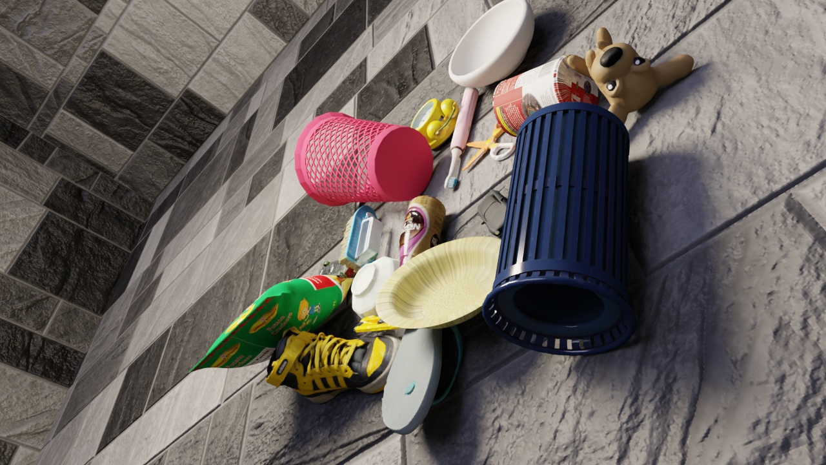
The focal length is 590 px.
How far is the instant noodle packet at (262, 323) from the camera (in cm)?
96.3
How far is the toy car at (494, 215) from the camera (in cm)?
79.7
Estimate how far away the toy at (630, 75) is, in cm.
72.8
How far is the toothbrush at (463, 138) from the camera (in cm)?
100.9
